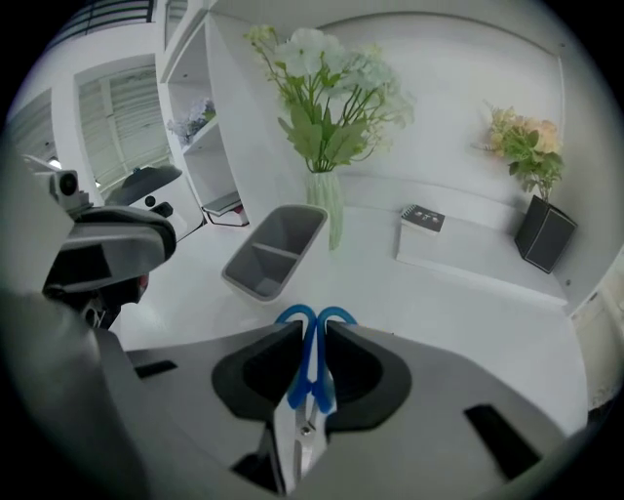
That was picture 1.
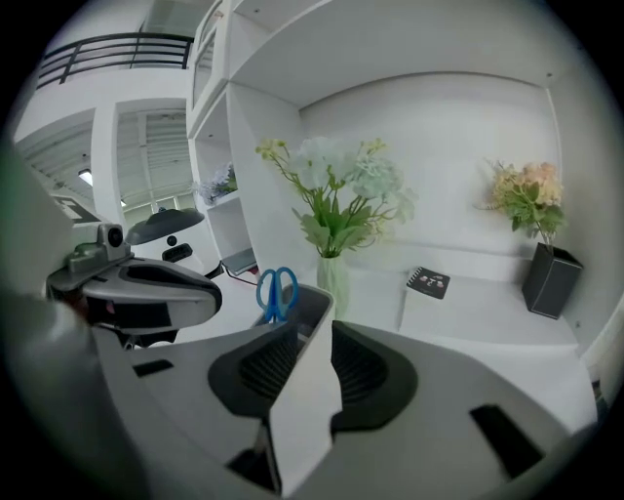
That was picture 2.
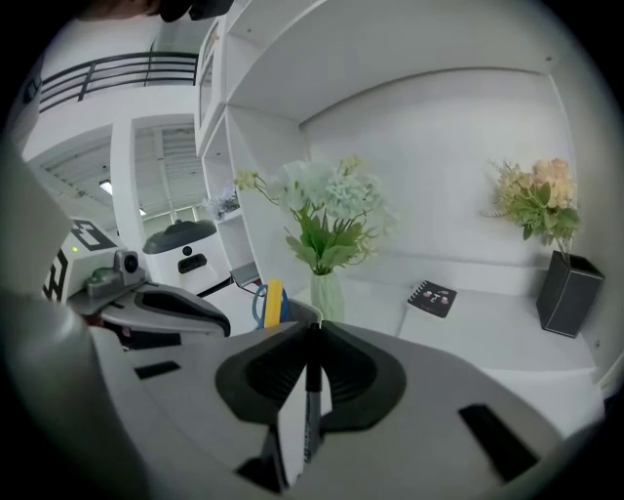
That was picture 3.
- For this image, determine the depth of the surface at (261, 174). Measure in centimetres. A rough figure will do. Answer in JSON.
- {"result_cm": 31}
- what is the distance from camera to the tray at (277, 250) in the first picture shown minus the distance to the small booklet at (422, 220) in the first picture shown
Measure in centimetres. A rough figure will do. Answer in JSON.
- {"result_cm": -9}
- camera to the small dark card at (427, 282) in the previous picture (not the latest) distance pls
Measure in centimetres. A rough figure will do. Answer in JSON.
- {"result_cm": 27}
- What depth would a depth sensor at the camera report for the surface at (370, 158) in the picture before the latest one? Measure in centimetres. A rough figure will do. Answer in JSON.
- {"result_cm": 11}
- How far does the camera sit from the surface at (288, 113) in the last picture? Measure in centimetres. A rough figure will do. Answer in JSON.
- {"result_cm": 32}
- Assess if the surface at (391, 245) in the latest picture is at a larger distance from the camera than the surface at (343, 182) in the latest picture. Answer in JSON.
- {"result": true}
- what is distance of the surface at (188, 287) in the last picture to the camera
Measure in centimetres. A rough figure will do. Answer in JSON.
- {"result_cm": 67}
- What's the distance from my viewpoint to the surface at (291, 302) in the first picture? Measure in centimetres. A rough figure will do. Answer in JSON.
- {"result_cm": 14}
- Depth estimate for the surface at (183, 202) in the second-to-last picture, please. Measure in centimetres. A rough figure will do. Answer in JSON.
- {"result_cm": 389}
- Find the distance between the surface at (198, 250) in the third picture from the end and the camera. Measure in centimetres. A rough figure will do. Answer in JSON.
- {"result_cm": 32}
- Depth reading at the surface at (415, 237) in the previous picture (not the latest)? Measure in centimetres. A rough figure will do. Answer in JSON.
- {"result_cm": 33}
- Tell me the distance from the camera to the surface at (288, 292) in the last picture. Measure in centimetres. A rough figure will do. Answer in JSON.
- {"result_cm": 40}
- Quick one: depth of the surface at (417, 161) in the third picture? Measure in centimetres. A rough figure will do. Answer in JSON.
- {"result_cm": 25}
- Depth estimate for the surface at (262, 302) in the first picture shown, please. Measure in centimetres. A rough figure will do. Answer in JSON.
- {"result_cm": 12}
